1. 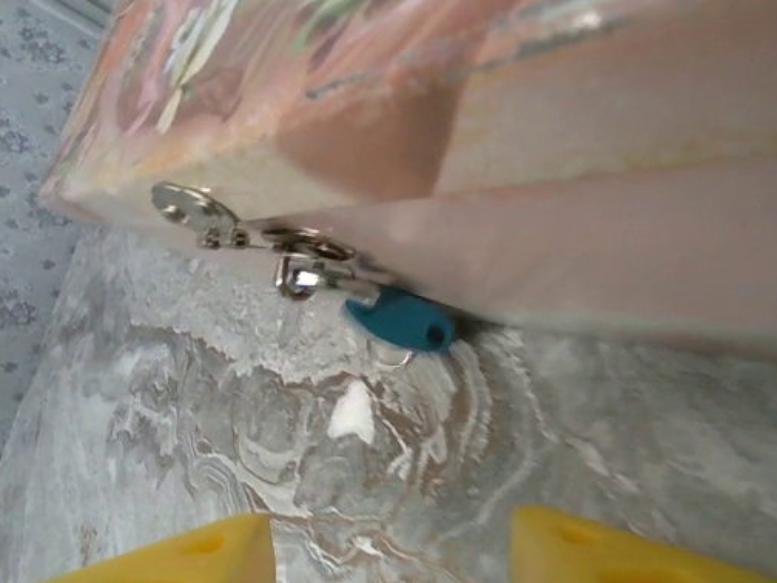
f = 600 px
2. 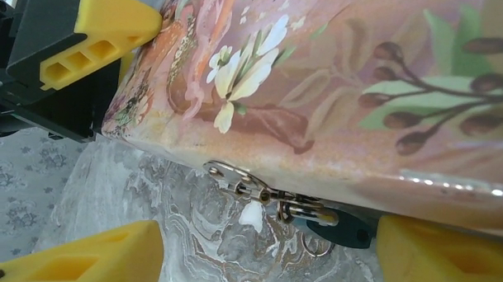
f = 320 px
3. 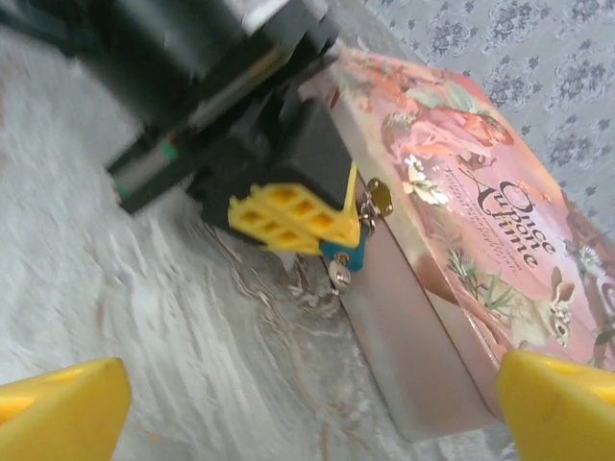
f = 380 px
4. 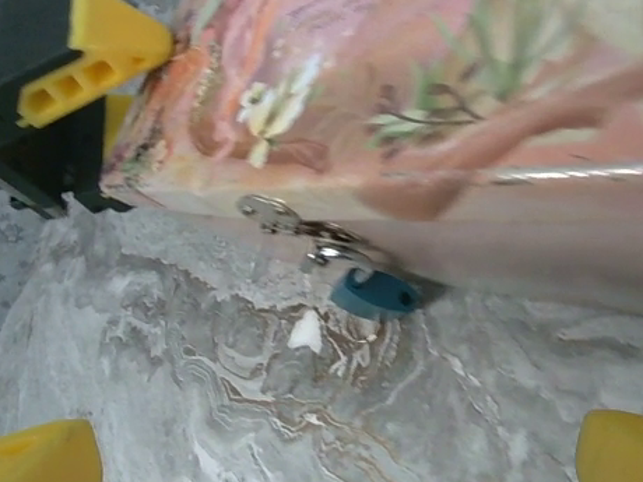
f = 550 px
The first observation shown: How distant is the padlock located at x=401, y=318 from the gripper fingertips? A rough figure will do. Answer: That's about 54 millimeters.
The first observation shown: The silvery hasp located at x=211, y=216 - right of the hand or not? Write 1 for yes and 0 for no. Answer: 0
